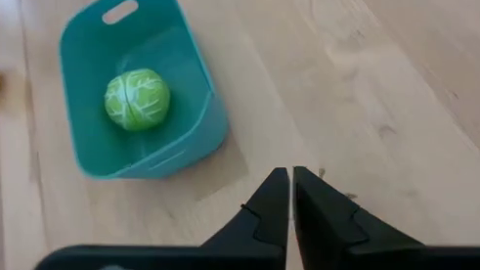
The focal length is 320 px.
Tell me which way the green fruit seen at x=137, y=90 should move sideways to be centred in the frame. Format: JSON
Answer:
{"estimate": "right"}
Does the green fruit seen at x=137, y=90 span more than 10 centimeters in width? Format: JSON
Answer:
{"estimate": false}
